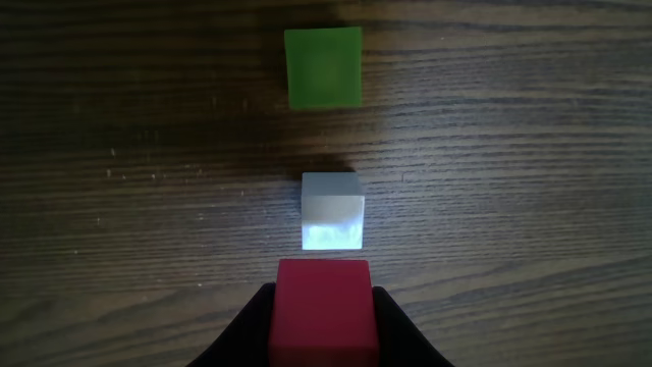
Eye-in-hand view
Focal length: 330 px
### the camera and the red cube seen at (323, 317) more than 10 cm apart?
no

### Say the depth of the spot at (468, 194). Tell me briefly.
Roughly 16.4 cm from the viewpoint.

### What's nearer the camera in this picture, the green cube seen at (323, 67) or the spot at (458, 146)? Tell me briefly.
Should be the green cube seen at (323, 67).

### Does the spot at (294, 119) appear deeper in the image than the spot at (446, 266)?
no

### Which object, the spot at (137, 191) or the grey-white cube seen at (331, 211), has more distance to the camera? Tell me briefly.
The spot at (137, 191) lies farther out.

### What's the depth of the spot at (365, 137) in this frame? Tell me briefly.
Close to 15.1 cm.

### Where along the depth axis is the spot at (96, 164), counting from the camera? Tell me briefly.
Looks like 15.2 cm.

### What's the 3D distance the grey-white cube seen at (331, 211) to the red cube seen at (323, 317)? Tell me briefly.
Around 6.2 cm.

